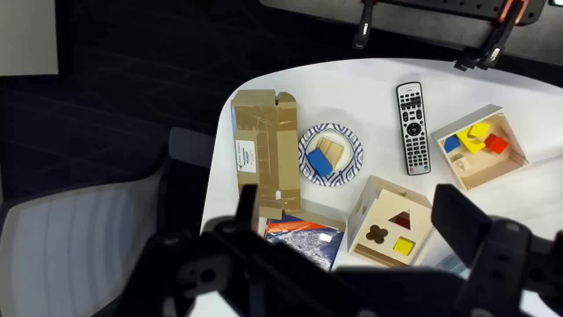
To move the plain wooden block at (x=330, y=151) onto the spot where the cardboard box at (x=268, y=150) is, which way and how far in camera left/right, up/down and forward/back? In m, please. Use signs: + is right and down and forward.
-0.14, 0.00, -0.04

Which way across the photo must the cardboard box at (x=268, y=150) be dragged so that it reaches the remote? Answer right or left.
right

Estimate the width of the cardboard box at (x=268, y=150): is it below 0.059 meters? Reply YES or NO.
NO

